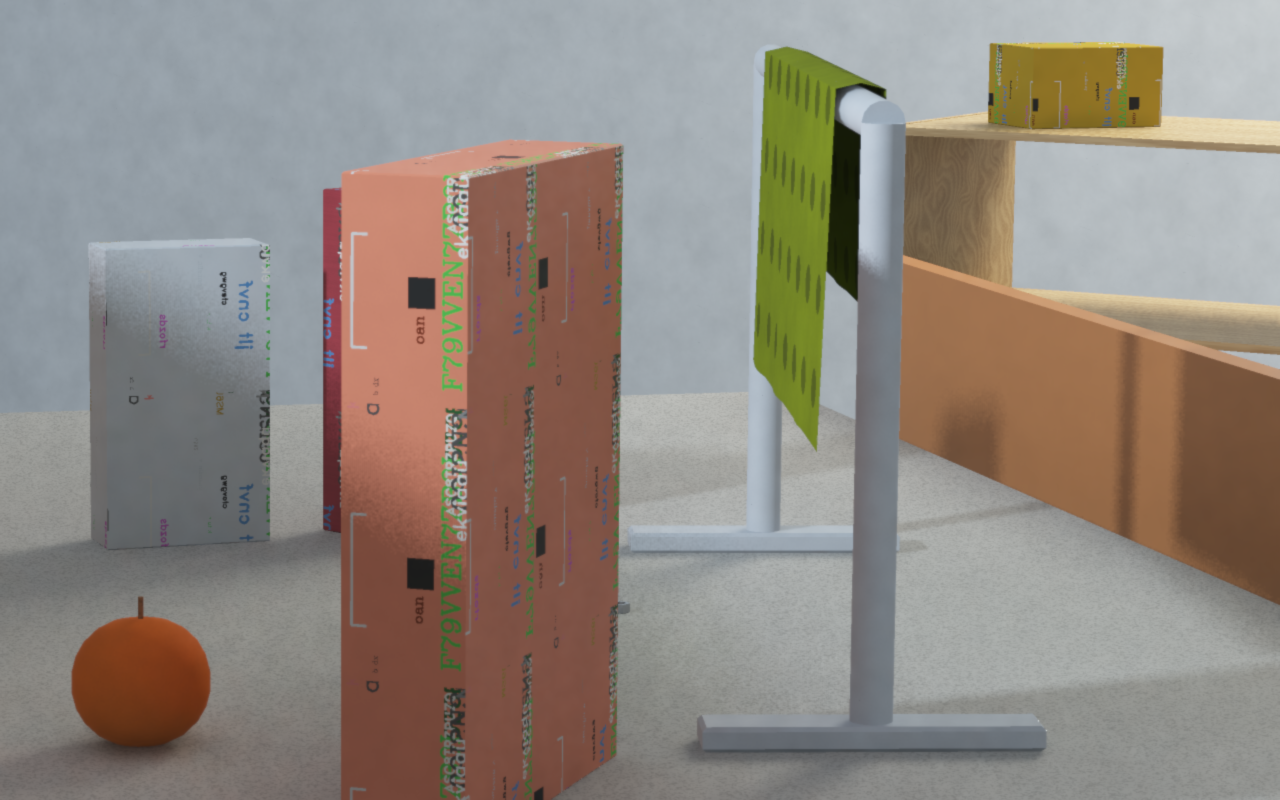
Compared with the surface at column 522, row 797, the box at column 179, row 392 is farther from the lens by 0.62 m.
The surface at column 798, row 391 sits 1.95 m from the camera.
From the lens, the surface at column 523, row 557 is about 1.64 m away.
